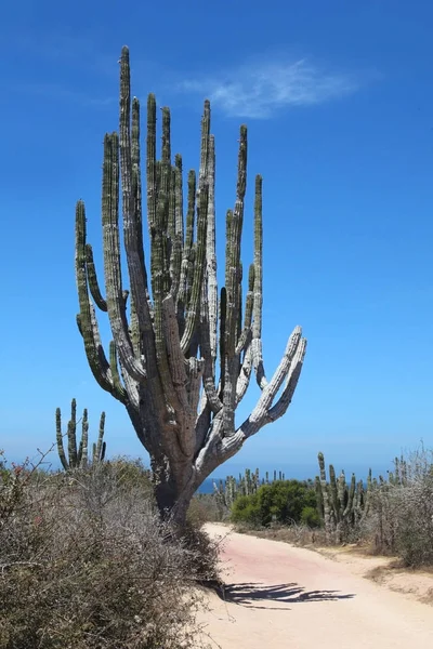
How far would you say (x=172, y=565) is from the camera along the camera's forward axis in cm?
729

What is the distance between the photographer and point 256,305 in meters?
13.6

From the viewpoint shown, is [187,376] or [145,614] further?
[187,376]

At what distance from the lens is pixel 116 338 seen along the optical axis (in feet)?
38.4

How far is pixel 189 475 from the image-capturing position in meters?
12.4

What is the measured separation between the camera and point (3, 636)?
4.97 metres

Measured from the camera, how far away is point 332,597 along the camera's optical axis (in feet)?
42.3

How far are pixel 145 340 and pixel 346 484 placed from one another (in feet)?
48.8

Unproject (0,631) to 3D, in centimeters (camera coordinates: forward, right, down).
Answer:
(498, -141, 201)

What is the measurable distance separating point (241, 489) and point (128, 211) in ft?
75.1

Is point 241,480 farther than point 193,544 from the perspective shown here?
Yes

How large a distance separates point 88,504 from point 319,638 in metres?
3.43

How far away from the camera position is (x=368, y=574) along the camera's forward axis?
1587 centimetres

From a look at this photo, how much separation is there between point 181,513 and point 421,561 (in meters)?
5.95

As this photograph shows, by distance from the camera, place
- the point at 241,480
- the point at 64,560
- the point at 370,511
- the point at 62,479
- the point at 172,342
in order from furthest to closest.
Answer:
1. the point at 241,480
2. the point at 370,511
3. the point at 172,342
4. the point at 62,479
5. the point at 64,560

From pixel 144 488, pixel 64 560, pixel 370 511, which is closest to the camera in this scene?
pixel 64 560

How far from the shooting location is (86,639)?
5.33 meters

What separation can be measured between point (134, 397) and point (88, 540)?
6.58 meters

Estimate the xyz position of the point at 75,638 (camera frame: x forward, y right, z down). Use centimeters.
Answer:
(520, -97, 215)

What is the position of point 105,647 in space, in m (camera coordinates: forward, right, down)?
(5.56, -0.81, 2.36)

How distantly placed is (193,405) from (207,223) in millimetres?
3045

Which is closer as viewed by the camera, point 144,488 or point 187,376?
point 187,376

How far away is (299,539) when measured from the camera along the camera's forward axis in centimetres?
2319
